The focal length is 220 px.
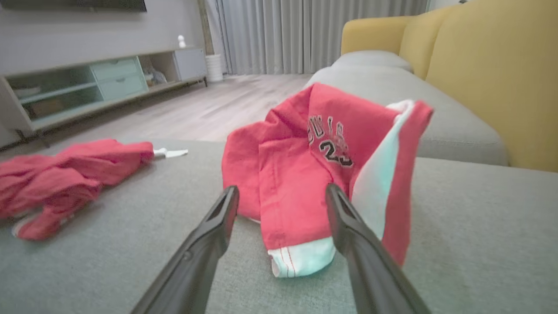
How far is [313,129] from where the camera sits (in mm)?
222

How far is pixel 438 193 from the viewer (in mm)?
236

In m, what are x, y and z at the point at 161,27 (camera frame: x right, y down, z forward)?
(-1.367, -1.708, 2.435)

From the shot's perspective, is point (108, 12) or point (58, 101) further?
point (108, 12)

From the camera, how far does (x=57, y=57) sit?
1.584 metres

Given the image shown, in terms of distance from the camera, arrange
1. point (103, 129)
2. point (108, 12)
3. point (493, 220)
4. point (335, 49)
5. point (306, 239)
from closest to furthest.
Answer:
point (306, 239) → point (493, 220) → point (103, 129) → point (108, 12) → point (335, 49)

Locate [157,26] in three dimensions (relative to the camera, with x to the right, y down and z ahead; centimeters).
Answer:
(-138.8, -168.1, 237.1)

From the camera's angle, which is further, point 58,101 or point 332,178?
point 58,101

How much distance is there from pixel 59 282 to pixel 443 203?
36.1 cm

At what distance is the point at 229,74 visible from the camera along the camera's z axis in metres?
3.767

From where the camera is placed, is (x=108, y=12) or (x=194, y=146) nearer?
(x=194, y=146)

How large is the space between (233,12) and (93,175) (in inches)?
154.05

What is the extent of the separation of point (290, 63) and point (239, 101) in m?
1.697

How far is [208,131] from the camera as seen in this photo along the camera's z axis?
1.498 m

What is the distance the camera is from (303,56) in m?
3.271

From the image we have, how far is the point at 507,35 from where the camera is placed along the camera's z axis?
529 millimetres

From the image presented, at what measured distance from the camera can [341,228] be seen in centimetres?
8.2

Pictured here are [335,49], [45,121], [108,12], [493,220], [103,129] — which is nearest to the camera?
[493,220]

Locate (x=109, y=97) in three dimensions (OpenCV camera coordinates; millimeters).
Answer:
(-1434, -650, 1765)

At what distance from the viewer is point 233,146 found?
235 millimetres

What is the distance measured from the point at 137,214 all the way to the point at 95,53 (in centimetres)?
245.7

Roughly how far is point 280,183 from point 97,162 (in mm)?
231

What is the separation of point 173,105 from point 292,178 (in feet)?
7.690
